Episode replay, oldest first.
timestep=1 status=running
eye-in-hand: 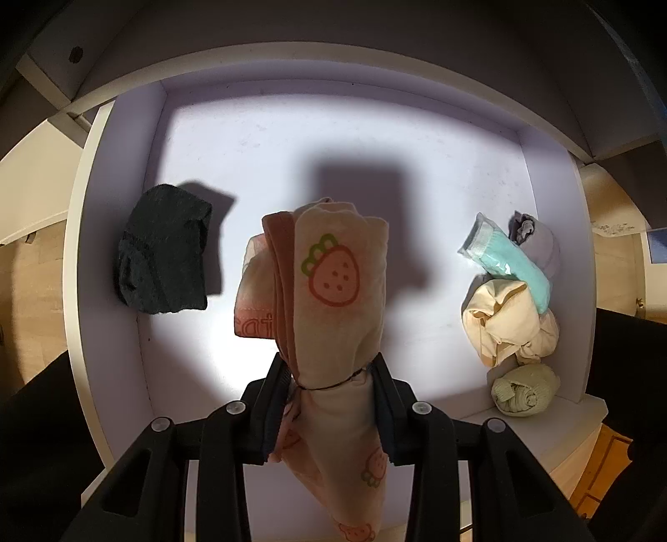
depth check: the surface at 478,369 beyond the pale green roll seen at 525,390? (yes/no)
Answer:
yes
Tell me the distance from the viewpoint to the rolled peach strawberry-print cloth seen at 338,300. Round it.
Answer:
3 inches
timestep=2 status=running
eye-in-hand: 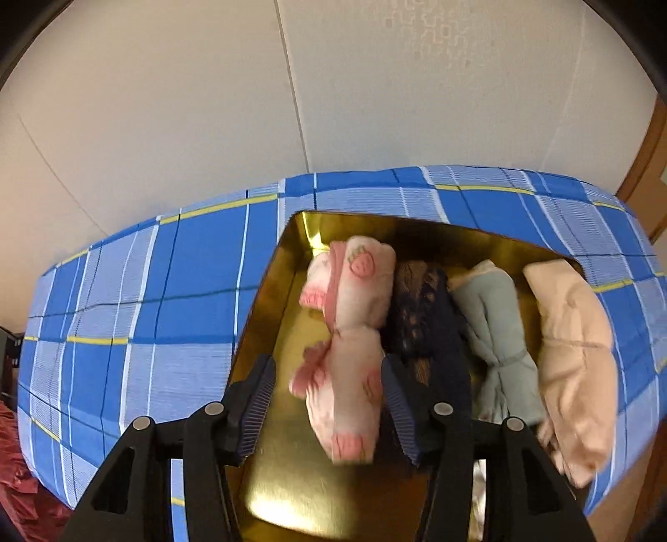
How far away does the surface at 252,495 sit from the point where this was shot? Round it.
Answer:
5 inches
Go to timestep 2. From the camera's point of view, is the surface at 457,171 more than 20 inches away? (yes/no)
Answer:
no
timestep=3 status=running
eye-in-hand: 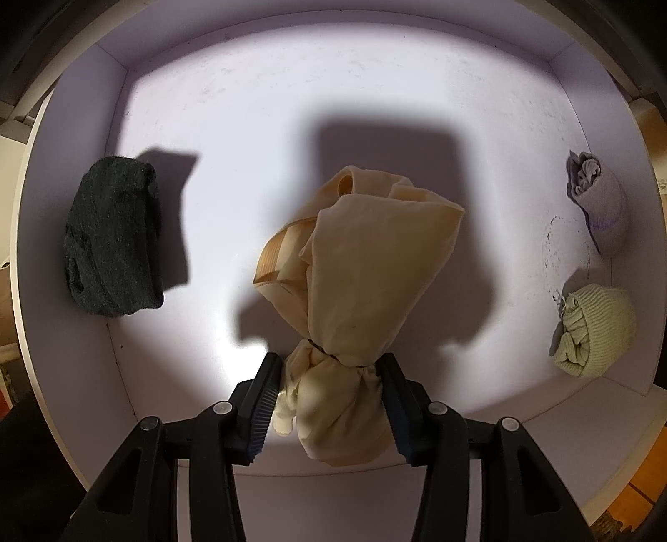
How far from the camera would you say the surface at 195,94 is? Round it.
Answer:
4 inches
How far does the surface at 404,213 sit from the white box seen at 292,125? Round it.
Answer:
3 inches
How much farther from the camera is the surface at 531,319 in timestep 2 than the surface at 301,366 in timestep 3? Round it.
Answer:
3 inches
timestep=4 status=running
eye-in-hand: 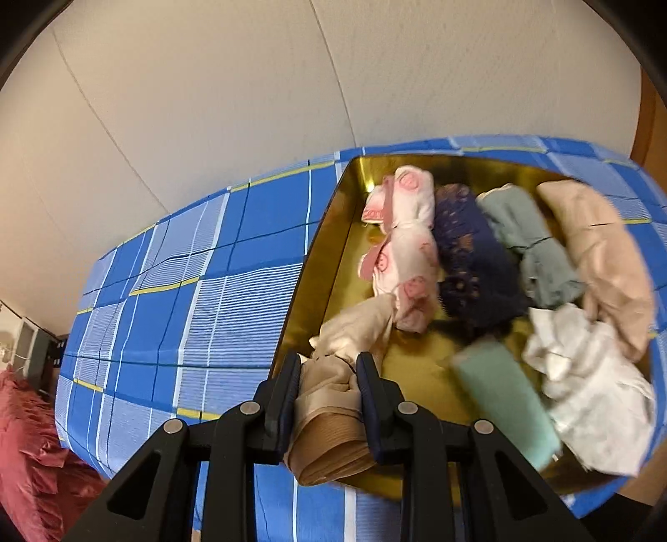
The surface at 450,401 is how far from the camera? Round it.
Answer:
6 inches
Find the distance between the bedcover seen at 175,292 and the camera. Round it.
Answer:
12 inches
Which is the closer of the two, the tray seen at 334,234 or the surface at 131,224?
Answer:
the tray seen at 334,234
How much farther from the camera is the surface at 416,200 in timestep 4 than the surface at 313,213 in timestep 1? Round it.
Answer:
4 inches
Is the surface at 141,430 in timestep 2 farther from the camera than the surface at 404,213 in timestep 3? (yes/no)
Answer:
no
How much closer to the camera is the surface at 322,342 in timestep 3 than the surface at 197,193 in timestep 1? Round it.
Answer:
3 inches
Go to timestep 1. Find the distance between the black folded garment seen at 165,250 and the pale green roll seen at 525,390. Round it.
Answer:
12 inches
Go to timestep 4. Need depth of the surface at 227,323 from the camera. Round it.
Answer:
10 inches
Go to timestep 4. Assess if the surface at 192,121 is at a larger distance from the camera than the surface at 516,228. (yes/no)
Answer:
yes
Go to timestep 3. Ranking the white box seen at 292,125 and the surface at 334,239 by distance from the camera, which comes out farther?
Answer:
the white box seen at 292,125
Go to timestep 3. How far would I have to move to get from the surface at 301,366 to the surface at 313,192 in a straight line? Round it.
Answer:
3 inches
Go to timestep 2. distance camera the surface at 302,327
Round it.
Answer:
8 inches
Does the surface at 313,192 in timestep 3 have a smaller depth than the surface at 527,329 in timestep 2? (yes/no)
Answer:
yes
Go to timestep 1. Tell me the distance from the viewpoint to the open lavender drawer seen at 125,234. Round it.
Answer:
5 inches
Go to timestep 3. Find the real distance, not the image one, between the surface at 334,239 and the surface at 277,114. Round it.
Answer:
3 inches
